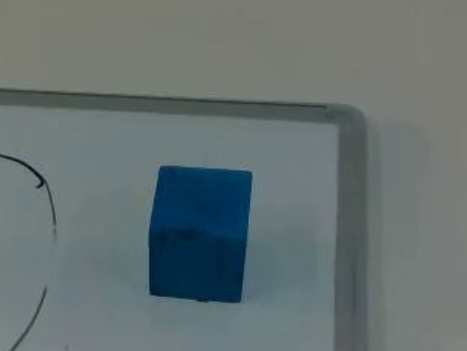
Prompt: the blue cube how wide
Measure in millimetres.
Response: My estimate is 47 mm.

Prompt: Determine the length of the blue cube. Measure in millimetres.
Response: Looks like 67 mm.

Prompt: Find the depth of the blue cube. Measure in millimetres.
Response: Somewhere near 451 mm.

